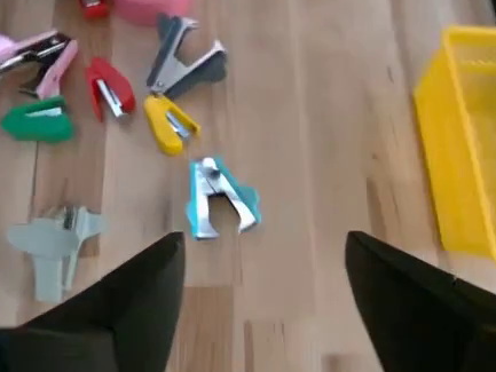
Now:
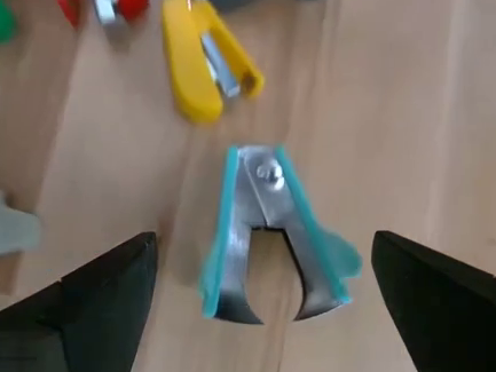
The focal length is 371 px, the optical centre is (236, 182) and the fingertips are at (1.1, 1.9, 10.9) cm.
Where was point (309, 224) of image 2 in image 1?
[236, 187]
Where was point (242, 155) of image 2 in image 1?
[197, 164]
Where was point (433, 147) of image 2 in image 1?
[299, 138]
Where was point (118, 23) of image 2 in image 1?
[124, 115]
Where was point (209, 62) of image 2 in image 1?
[171, 124]
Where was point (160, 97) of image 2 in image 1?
[151, 147]
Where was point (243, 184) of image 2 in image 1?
[200, 177]
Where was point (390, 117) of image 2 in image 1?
[272, 128]
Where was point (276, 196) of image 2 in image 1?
[217, 179]
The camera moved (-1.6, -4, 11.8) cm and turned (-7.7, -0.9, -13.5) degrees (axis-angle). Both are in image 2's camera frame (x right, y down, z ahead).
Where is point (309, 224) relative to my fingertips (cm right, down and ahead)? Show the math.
Same point in image 1: (236, 187)
Lens distortion: small
Without the rotation = (236, 187) rotated by (7.7, 0.9, 13.5) degrees = (247, 138)
Shift in y = 138 - 224 = -86 px
Pixels from centre = 138 - 182 = -44 px
Depth = (focal length * move down - pixels from centre * move ahead) / shift = (371 * (-4) - (-44) * 11.8) / (-86) = (-1484 - (-519.2)) / (-86) = -964.8 / (-86) = 11.2 cm
Right of the camera = (x - centre x) * depth / focal length = (309 - 236) * 11.2 / 371 = 2.2 cm
Down from the camera = (y - centre y) * depth / focal length = (224 - 182) * 11.2 / 371 = 1.3 cm
From the fingertips = (right, down, depth) - fingertips = (2.2, 1.3, 11.2) - (1.1, 1.9, 10.9) = (1.1, -0.6, 0.3) cm
Between the fingers? yes
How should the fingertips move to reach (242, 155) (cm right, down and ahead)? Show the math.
Same point in image 1: (197, 164)
Lens distortion: small
Without the rotation = (197, 164) rotated by (7.7, 0.9, 13.5) degrees = (213, 106)
Shift in y = 106 - 155 = -49 px
Pixels from centre = 106 - 182 = -76 px
Depth = (focal length * move down - pixels from centre * move ahead) / shift = (371 * (-4) - (-76) * 11.8) / (-49) = (-1484 - (-896.8)) / (-49) = -587.2 / (-49) = 12.0 cm
Right of the camera = (x - centre x) * depth / focal length = (242 - 236) * 12.0 / 371 = 0.2 cm
Down from the camera = (y - centre y) * depth / focal length = (155 - 182) * 12.0 / 371 = -0.9 cm
From the fingertips = (right, down, depth) - fingertips = (0.2, -0.9, 12.0) - (1.1, 1.9, 10.9) = (-0.9, -2.8, 1.1) cm
Between the fingers? no
